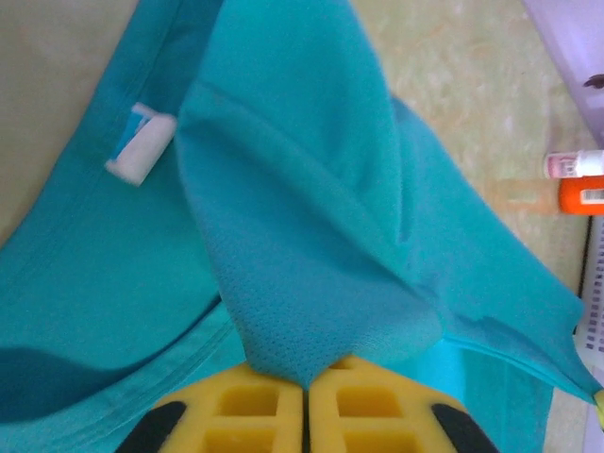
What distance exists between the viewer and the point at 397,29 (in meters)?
0.228

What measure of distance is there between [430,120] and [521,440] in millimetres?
359

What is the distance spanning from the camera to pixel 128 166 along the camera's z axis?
131mm

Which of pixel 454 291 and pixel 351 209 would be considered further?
pixel 454 291

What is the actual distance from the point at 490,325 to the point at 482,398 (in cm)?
7.5

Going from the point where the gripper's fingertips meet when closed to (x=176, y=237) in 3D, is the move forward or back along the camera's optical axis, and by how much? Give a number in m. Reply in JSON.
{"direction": "forward", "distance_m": 0.048}

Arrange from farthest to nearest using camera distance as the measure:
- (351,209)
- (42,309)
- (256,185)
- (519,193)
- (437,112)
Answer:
(519,193), (437,112), (351,209), (256,185), (42,309)

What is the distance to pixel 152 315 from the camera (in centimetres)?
13.9

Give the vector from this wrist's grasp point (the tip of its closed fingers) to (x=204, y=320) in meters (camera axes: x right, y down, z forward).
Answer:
(-0.041, 0.009, 0.056)

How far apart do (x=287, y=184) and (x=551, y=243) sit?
0.415 meters

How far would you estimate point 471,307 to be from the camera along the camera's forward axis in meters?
0.289

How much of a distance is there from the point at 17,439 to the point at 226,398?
9.1cm

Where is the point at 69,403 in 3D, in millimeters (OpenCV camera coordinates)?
(-78, 59, 123)

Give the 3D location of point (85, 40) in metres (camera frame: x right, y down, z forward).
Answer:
(-0.072, -0.062, 0.122)

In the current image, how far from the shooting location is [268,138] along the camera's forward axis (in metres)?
0.150

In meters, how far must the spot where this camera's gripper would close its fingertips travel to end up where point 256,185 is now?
0.069

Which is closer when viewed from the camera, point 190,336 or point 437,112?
point 190,336

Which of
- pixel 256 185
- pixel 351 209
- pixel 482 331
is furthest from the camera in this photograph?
pixel 482 331

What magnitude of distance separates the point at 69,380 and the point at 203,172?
3.29 inches

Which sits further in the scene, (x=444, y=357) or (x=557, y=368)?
(x=557, y=368)

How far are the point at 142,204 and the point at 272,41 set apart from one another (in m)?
0.083

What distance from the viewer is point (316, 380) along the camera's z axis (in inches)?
2.83

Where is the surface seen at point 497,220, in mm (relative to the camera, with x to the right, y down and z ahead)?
(162, -5, 305)

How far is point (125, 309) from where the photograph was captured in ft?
0.436

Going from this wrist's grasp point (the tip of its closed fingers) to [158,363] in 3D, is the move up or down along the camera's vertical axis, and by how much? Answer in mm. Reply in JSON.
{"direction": "down", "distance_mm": 22}

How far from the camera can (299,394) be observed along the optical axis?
6.8 centimetres

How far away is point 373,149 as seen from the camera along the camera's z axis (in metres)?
0.167
